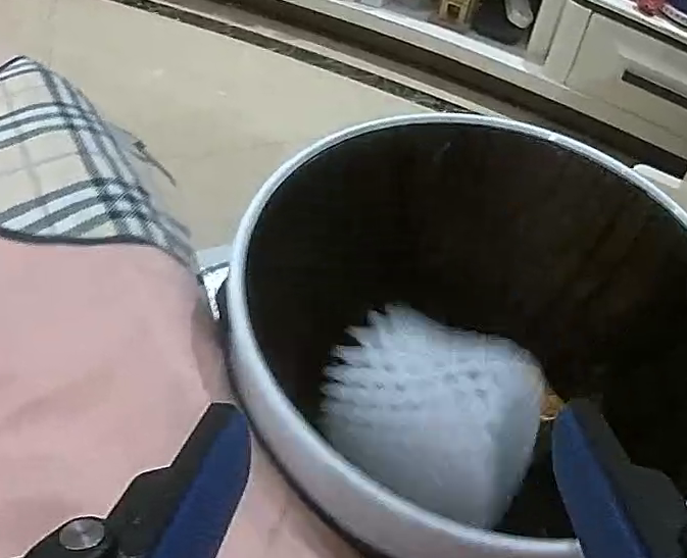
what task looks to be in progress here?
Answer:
Looks like the white netted item is being dropped into, or picked out of, the bin.
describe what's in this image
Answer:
A wrist-view shot looks down into a dark round bin with a pale rim, holding a blurry white foam-net-like item, with pink and plaid fabric at the left and a light cabinet behind.
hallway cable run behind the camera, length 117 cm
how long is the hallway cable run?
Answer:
117 cm
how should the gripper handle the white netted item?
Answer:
Pinch gently, don't crush it
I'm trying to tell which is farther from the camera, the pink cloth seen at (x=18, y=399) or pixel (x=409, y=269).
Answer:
pixel (x=409, y=269)
